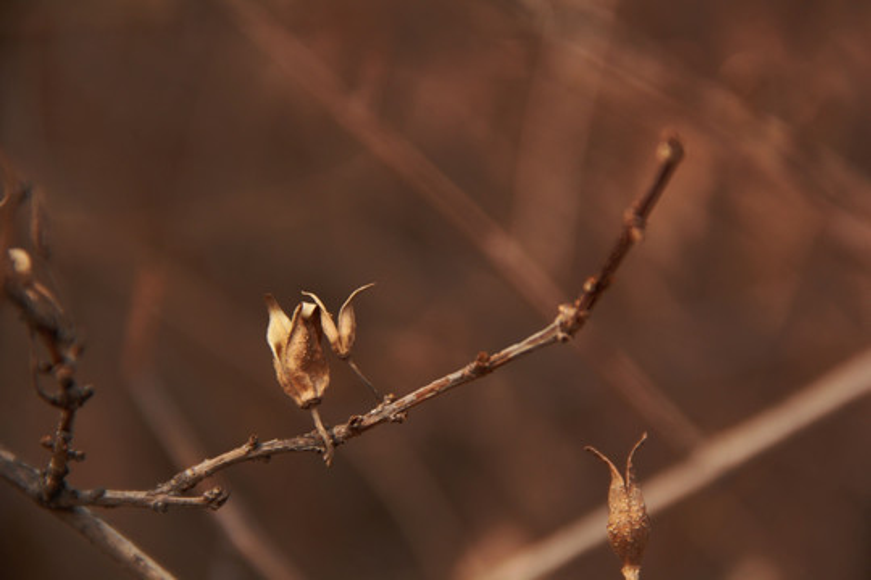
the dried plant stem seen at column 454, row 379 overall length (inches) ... 3
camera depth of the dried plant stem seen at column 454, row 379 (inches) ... 5
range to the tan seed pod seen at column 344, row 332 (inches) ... 5
